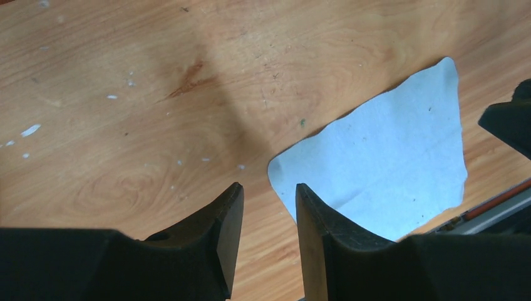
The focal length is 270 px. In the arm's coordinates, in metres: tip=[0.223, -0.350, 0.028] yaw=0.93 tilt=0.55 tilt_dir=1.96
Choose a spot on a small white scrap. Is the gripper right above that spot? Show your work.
Small white scrap: at (36, 126)
Going straight down, the gripper lands at: (260, 172)
Gap right in the image ~ -0.105 m
Gap up in the image ~ 0.037 m
Image right, in the arm's axes = (cos(yaw), sin(yaw)) = (cos(0.93), sin(0.93)) = (0.598, 0.802)
Image up, in the arm's axes = (-sin(yaw), cos(yaw)) = (-0.802, 0.598)
Move = gap right * image right + gap up * image up = -0.105 * (0.598, 0.802) + 0.037 * (-0.802, 0.598) = (-0.092, -0.062) m
New position = tip + move = (0.223, -0.350) + (-0.092, -0.062) = (0.131, -0.412) m
Length of the move = sqrt((-0.092)**2 + (-0.062)**2) = 0.111 m
Lined up (within 0.02 m)? 0.111 >= 0.02, so no
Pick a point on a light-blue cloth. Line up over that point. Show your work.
Light-blue cloth: at (381, 164)
Going straight down, the gripper lands at: (260, 172)
Gap right in the image ~ 0.086 m
Gap up in the image ~ -0.005 m (as if seen from straight overhead; perspective puts the point's pixel above the landing spot)
Image right, in the arm's axes = (cos(yaw), sin(yaw)) = (cos(0.93), sin(0.93)) = (0.598, 0.802)
Image up, in the arm's axes = (-sin(yaw), cos(yaw)) = (-0.802, 0.598)
Move = gap right * image right + gap up * image up = 0.086 * (0.598, 0.802) + (-0.005) * (-0.802, 0.598) = (0.055, 0.066) m
New position = tip + move = (0.223, -0.350) + (0.055, 0.066) = (0.278, -0.284) m
Length of the move = sqrt(0.055**2 + 0.066**2) = 0.086 m
Lined up before the move (within 0.02 m)? 0.086 >= 0.02, so no
